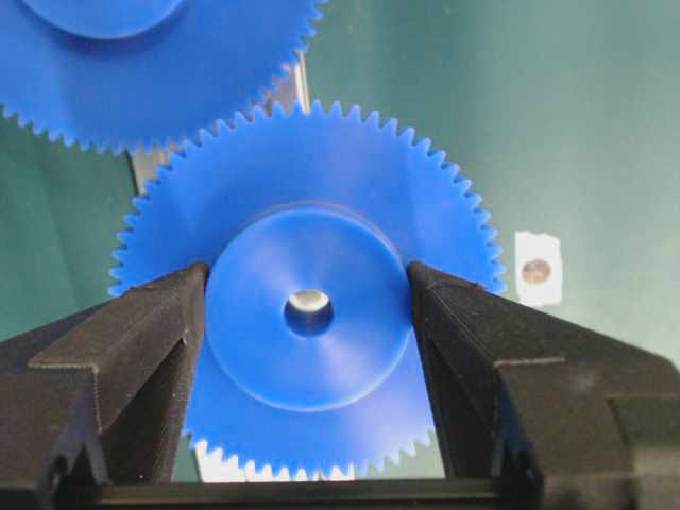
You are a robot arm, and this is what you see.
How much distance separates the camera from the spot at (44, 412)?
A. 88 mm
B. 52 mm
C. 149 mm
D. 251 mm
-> A
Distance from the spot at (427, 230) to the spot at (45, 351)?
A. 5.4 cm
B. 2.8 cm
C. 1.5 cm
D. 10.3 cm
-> D
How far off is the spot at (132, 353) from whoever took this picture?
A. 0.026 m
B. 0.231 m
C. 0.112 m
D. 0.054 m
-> C
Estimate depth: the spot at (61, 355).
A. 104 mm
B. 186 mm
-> A
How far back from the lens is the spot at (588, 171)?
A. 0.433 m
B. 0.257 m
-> B
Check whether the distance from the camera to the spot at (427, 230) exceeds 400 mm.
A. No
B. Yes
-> A
